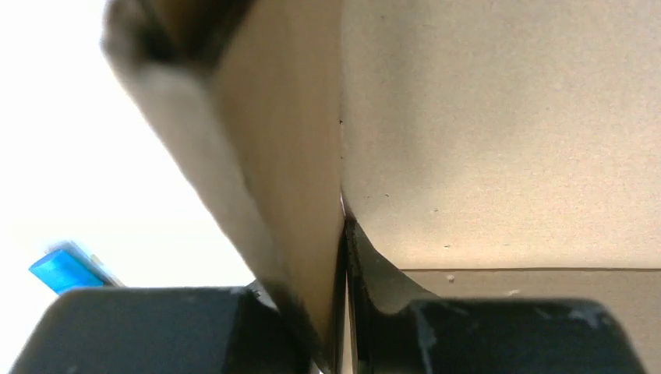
<question>the blue cap at column 58, row 269 less than 7 centimetres from the end effector fingertips</question>
<answer>No</answer>
